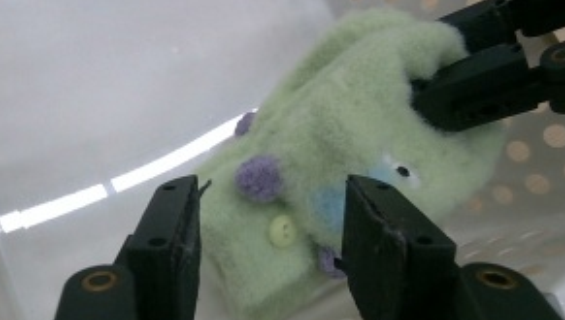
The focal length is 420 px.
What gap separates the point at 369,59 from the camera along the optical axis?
0.14 m

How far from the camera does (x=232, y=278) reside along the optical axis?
140 millimetres

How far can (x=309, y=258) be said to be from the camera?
0.15m

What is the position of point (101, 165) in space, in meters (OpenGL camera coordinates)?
(-0.073, -0.002, -0.164)

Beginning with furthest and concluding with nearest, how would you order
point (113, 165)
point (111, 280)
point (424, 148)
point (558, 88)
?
point (113, 165) > point (424, 148) > point (558, 88) > point (111, 280)

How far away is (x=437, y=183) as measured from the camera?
14.5 cm

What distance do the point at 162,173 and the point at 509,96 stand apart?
12.7 cm

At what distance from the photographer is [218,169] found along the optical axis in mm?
149

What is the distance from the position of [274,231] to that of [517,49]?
0.303 ft

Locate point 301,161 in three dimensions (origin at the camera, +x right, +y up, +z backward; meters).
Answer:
(0.006, -0.001, -0.140)

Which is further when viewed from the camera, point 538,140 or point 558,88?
point 538,140

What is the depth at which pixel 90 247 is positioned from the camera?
15.2 cm

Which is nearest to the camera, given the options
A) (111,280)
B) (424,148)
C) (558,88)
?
(111,280)

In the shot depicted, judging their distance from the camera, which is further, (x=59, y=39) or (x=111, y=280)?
(x=59, y=39)

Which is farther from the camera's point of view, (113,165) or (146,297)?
(113,165)

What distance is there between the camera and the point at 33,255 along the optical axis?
0.14m

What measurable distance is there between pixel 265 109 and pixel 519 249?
0.11 m

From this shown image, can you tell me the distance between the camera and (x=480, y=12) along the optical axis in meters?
0.15

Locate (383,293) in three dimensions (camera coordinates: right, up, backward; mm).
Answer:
(18, -24, -77)

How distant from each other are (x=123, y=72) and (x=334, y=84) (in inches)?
3.81

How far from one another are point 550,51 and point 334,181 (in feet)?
0.23

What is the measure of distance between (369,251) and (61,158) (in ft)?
0.43

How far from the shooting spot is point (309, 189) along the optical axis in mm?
142
